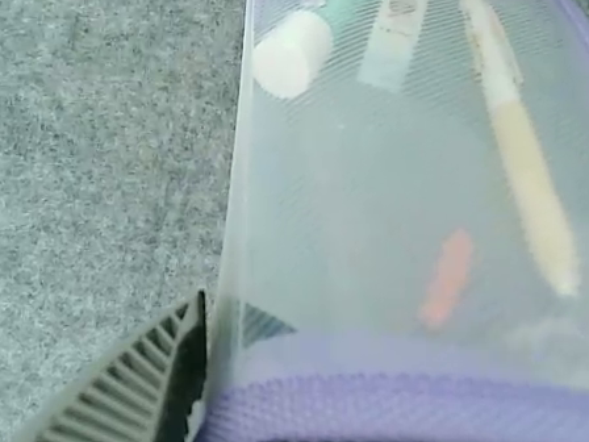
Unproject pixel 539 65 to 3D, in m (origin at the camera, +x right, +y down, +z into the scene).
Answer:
(0.091, -0.058, 0.229)

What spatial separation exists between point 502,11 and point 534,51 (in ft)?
0.064

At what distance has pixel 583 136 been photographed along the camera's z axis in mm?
223

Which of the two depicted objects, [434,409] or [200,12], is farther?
[200,12]

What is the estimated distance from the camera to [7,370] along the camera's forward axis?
0.242 meters

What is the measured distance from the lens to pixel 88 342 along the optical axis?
244 mm

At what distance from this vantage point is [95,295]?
0.798 ft

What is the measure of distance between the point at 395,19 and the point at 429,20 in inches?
0.51

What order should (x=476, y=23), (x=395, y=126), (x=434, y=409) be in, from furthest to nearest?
(x=476, y=23)
(x=395, y=126)
(x=434, y=409)

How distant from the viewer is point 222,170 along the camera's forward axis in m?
0.243

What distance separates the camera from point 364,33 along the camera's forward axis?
0.217 m

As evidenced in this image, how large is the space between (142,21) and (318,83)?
0.270 feet

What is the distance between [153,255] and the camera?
0.801 feet

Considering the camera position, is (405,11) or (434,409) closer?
(434,409)

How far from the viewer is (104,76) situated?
0.771 ft

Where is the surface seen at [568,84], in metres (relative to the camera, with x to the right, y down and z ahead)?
(0.102, -0.051, 0.230)

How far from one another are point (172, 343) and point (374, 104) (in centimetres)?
12.4

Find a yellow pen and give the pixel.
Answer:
(521, 150)

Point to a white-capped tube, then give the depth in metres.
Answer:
[304,30], 0.211 metres
